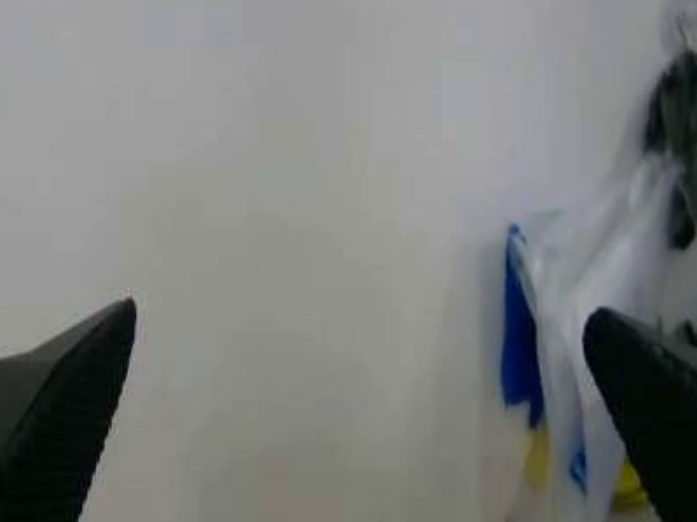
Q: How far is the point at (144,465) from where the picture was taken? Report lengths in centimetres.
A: 46.2
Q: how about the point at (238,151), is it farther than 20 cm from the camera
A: Yes.
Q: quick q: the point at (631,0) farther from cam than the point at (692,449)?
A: Yes.
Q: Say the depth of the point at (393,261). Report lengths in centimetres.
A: 46.9
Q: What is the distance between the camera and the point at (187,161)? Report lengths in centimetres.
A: 44.0
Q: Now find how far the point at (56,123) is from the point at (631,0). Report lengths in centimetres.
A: 45.1
